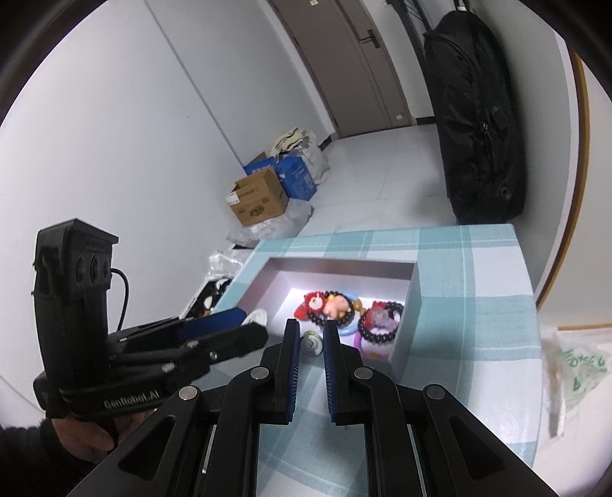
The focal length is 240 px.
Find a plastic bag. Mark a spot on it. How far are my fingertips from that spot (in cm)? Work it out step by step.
Where the fingertips would meet: pixel (313, 330), depth ≈ 12.9 cm
Plastic bag: pixel (290, 223), depth ≈ 119.0 cm
Forward = object depth − fingertip depth = 119.0 − 12.9 = 106.1 cm
Right of the fingertips ≈ -11.0 cm
Down from the fingertips ≈ -25.2 cm
Straight-line distance = √(forward² + right² + down²) = √(106.1² + (-11.0)² + (-25.2)²) = 109.6 cm
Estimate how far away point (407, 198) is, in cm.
110.0
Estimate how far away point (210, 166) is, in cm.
114.1
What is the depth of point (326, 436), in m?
0.170
